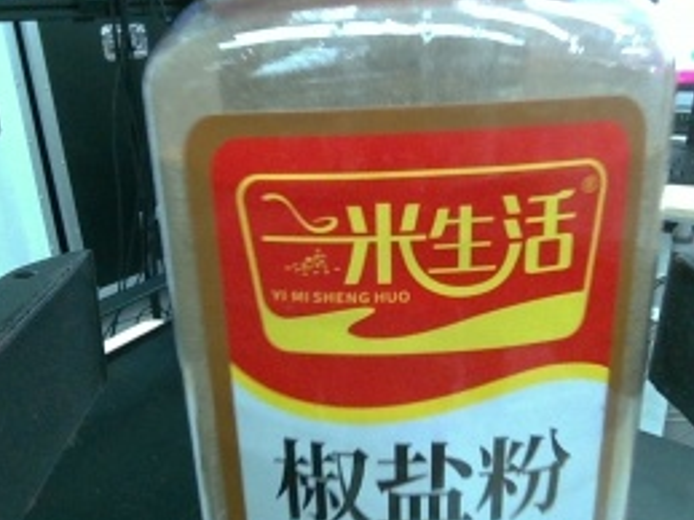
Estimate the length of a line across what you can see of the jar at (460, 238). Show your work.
True size ≈ 6.5 cm
Opposite edges: (164, 238), (657, 238)
Size in pixels = 657 - 164 = 493 px
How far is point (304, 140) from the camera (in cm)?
7.1
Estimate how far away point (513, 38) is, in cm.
6.9
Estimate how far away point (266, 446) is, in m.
0.085
